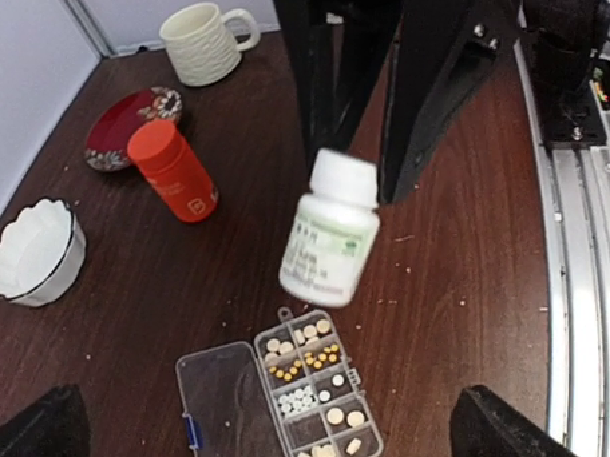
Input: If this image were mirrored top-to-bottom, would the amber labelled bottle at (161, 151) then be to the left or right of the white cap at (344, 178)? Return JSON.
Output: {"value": "left"}
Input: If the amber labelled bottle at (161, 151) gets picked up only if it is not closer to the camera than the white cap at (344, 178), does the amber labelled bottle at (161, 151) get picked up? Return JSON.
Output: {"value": "yes"}
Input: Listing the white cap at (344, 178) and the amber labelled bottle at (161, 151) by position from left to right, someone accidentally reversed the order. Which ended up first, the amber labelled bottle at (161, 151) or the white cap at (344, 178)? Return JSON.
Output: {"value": "the white cap"}
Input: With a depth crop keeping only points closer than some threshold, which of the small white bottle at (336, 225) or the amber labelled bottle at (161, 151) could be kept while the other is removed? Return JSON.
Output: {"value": "the small white bottle"}
